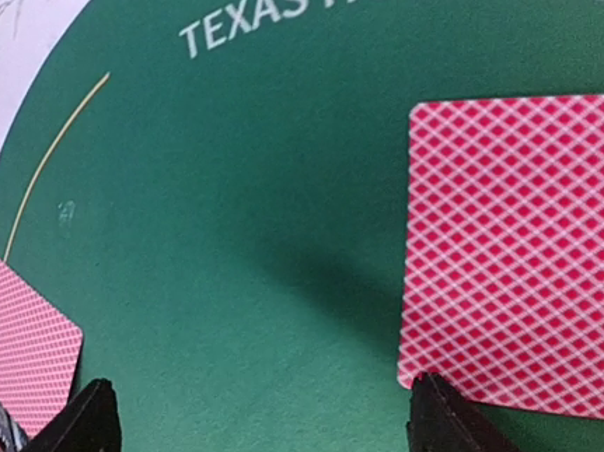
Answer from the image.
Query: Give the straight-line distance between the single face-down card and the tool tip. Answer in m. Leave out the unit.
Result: 0.068
